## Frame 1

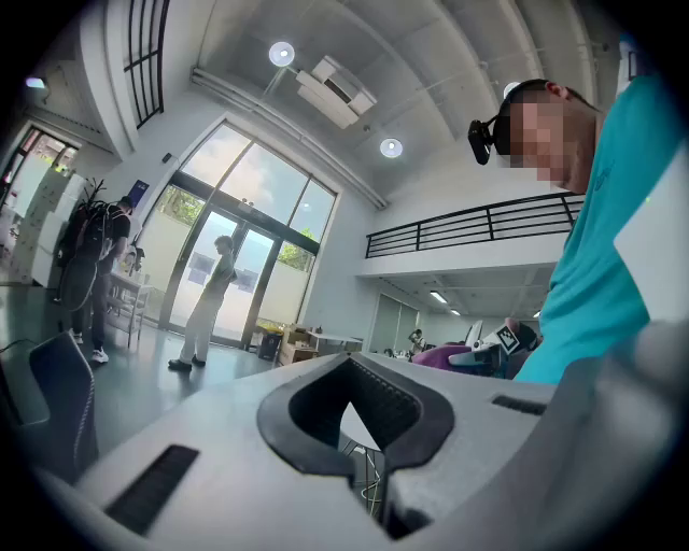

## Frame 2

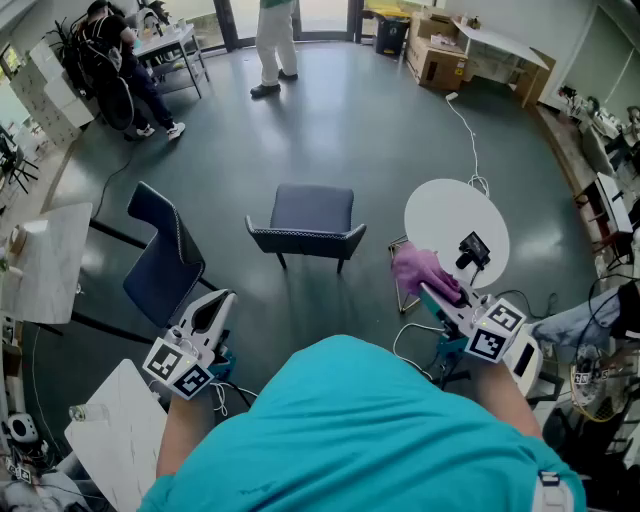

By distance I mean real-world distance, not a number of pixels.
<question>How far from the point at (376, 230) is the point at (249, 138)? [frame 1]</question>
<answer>4.28 m</answer>
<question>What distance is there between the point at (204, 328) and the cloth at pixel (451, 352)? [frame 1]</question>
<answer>2.56 m</answer>
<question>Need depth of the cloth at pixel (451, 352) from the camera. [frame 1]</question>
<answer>0.31 m</answer>
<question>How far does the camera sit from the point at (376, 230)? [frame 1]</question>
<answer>4.82 m</answer>
